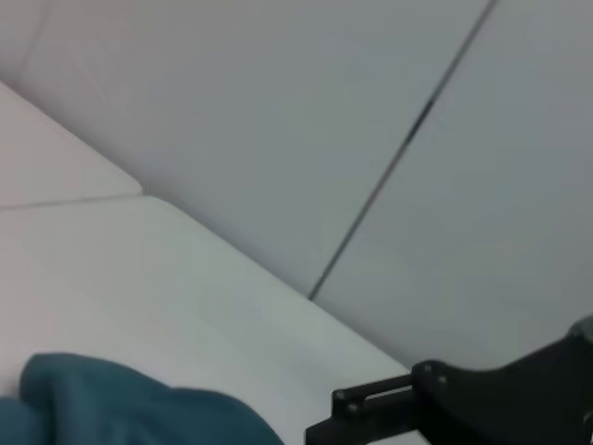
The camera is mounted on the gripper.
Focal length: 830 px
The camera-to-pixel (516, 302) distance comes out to 732 mm.
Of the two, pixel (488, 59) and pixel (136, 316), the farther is pixel (488, 59).
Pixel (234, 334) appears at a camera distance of 624 mm.
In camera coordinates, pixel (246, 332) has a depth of 638 mm.
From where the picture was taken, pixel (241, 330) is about 638 mm away.
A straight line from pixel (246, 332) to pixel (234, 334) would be 17 mm long.
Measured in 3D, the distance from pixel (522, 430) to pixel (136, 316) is 337 mm.
